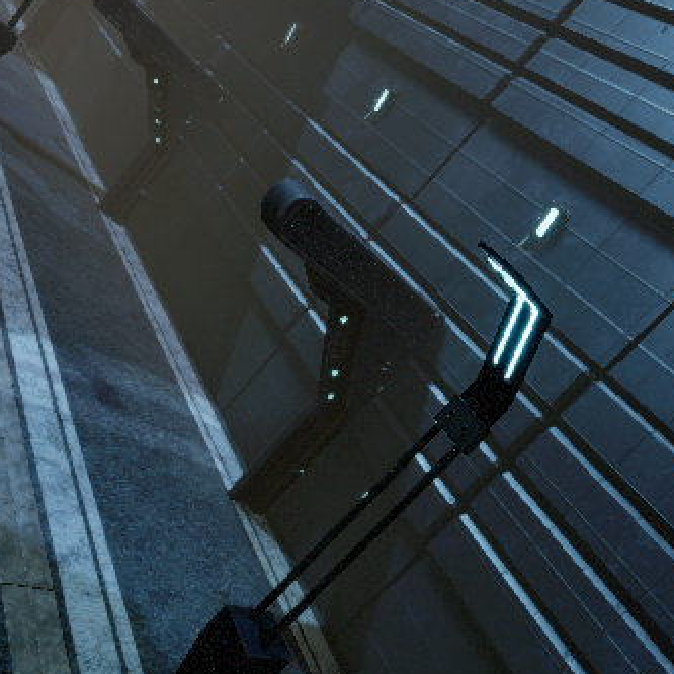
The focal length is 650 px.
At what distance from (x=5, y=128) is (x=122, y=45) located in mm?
8490

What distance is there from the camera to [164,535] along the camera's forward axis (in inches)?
376

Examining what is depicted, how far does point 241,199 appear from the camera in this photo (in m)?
17.4

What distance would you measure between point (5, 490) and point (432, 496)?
5.60 m

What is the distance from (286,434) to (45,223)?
881 cm

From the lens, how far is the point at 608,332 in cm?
930

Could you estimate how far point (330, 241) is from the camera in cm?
955

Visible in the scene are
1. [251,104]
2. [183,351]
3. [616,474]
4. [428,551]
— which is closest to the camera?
[616,474]

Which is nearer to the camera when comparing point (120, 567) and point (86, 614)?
point (86, 614)

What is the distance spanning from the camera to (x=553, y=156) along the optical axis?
38.0 feet

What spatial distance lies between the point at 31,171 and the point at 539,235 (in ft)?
46.5

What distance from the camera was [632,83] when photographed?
10882mm

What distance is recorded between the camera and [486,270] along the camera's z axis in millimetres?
11715

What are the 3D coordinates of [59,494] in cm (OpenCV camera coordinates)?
(-350, 211, 884)

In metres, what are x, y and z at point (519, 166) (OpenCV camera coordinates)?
(3.38, -3.02, 12.04)

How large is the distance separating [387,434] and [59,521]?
16.4 feet

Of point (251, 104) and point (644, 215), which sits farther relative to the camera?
point (251, 104)

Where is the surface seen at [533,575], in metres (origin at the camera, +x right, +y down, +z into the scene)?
(2.66, 3.24, 8.11)

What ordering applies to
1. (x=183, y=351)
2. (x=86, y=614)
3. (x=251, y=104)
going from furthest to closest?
1. (x=251, y=104)
2. (x=183, y=351)
3. (x=86, y=614)

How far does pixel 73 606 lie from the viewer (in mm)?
7393

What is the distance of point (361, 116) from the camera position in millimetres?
16012

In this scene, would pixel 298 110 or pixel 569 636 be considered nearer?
pixel 569 636

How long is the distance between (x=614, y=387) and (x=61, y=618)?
763cm
